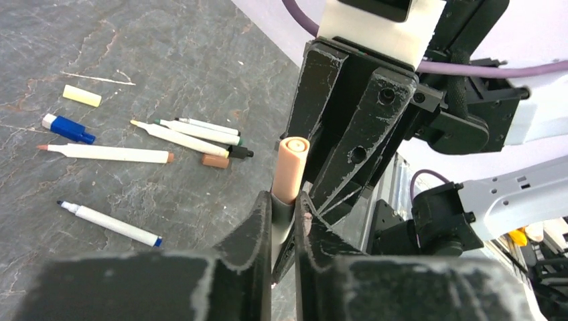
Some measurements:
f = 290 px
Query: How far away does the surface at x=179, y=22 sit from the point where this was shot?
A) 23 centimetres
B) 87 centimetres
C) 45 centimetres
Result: C) 45 centimetres
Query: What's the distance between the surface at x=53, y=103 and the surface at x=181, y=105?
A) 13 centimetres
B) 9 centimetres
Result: A) 13 centimetres
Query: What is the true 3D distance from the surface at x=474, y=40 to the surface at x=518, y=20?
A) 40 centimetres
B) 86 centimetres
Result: A) 40 centimetres
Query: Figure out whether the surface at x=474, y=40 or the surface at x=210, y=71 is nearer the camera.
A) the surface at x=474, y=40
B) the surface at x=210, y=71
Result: A) the surface at x=474, y=40
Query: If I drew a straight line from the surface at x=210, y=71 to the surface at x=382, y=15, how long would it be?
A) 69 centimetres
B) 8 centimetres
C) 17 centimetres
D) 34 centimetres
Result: D) 34 centimetres
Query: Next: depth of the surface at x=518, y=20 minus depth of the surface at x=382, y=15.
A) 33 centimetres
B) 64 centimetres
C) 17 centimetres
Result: A) 33 centimetres
